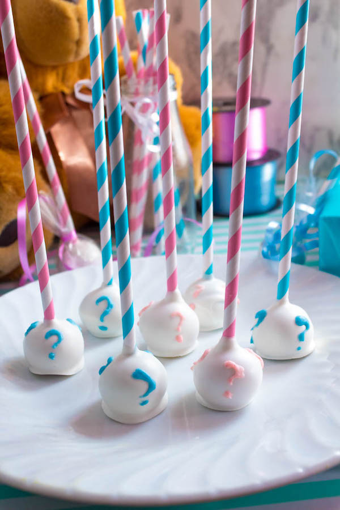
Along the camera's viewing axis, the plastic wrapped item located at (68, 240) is 60.8 cm out.
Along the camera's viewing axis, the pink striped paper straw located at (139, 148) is 62.1 cm out.
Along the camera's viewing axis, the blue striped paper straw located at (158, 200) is 62.7 cm out.
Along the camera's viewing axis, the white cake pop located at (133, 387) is 44.6 cm out.
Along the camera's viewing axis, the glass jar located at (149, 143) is 61.3 cm out.
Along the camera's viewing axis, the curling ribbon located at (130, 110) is 59.9 cm out.
